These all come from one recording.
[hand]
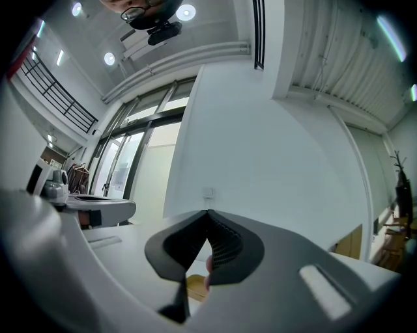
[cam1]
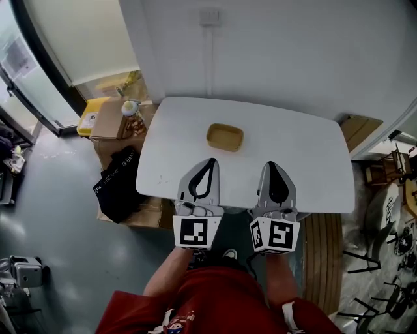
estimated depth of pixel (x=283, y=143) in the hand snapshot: 74.1 cm
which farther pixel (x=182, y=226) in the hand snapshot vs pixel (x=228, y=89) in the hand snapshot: pixel (x=228, y=89) in the hand snapshot
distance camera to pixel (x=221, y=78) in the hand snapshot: 137.9 cm
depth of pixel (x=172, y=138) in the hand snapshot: 141.5 cm
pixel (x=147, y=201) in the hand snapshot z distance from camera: 110.7 cm
